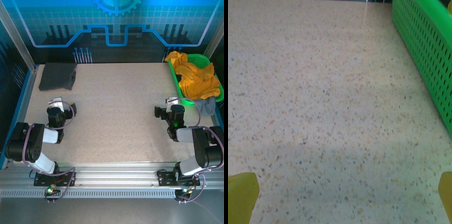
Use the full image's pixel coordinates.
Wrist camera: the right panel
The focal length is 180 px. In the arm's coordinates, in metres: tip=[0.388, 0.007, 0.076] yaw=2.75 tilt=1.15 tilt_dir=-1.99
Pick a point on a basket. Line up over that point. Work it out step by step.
Basket: at (438, 69)
Spot straight below the gripper: (343, 210)
Gap right in the image ≈ 0.095 m
Gap up in the image ≈ 0.123 m
Image right, in the arm's axes = (cos(yaw), sin(yaw)) = (cos(2.75), sin(2.75)) = (-0.924, 0.382)
Image up, in the arm's axes = (-sin(yaw), cos(yaw)) = (-0.382, -0.924)
Move = gap right × image right + gap up × image up = 0.095 × (-0.924, 0.382) + 0.123 × (-0.382, -0.924) = (-0.135, -0.077) m
Goal = tip + move = (0.388, 0.007) + (-0.135, -0.077) = (0.253, -0.070) m
Length of the move = √((-0.135)² + (-0.077)²) = 0.155 m
Lined up before the move (within 0.02 m)? 0.155 ≥ 0.02, so no
